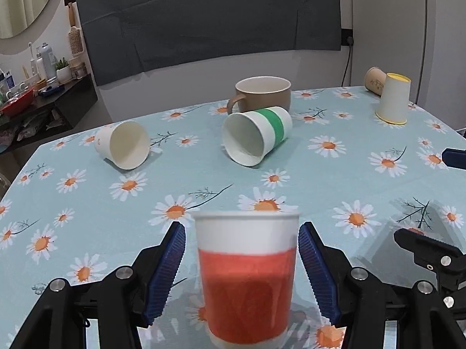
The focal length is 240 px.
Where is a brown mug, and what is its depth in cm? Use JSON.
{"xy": [261, 94], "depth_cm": 36.8}
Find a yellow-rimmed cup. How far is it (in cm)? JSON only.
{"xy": [391, 110], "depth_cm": 39.5}
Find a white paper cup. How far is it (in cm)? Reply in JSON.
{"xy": [124, 143], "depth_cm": 33.2}
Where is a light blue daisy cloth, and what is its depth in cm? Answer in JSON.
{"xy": [75, 217], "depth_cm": 26.7}
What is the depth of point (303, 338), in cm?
14.6
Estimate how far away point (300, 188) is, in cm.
28.6
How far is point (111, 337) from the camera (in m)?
0.046
